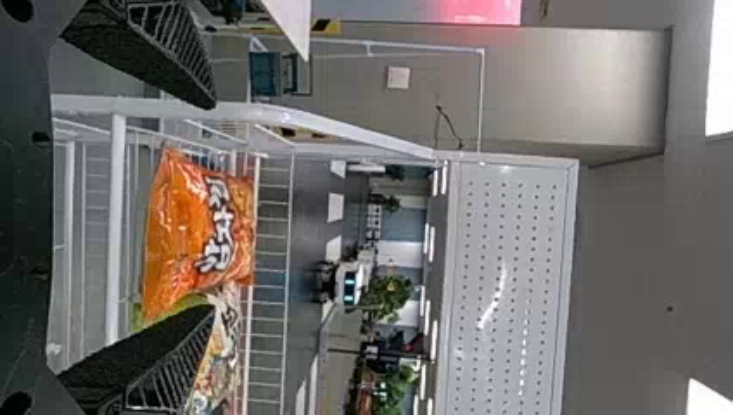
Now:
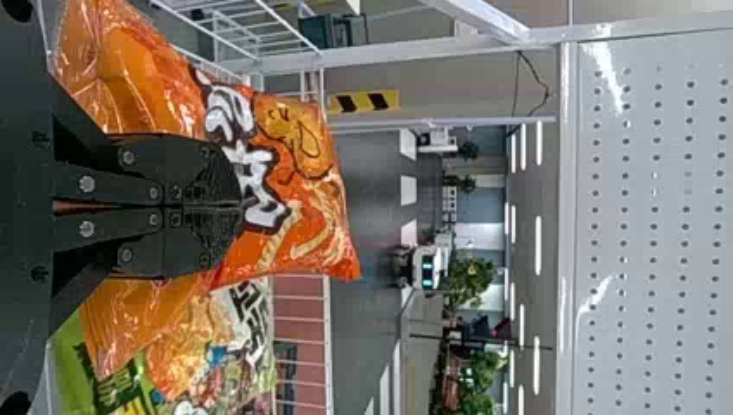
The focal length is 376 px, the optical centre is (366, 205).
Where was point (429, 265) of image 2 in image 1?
[351, 281]
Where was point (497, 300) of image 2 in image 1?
[412, 315]
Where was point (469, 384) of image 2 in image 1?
[382, 398]
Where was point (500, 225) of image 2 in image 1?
[420, 244]
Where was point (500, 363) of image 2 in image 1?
[412, 377]
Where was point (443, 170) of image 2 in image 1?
[370, 188]
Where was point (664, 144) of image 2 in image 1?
[505, 230]
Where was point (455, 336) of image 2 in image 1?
[372, 350]
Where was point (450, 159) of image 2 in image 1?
[377, 179]
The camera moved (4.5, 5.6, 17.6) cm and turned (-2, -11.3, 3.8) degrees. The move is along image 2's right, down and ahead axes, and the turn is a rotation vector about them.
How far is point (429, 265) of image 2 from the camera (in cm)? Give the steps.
Match in image 1: (351, 281)
Lens distortion: small
Without the rotation = (351, 281) rotated by (2, 11.3, -3.8) degrees = (430, 267)
Parallax in y = 267 − 265 = 2 px, too small to triangulate
Depth by eye ≈ 546.4 cm
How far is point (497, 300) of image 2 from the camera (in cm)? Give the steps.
Match in image 1: (412, 315)
Lens distortion: small
Without the rotation = (412, 315) rotated by (2, 11.3, -3.8) degrees = (496, 300)
Parallax in x = 496 − 497 = -1 px, too small to triangulate
Depth by eye ≈ 846.2 cm
